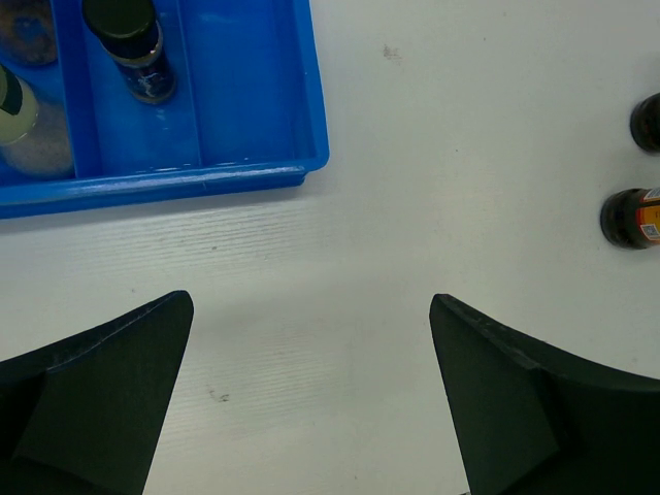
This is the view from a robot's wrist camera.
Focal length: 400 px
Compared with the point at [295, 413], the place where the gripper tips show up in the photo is higher.
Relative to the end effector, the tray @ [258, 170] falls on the left.
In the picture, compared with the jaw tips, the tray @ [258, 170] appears higher.
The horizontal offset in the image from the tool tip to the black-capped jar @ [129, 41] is 11 centimeters left.
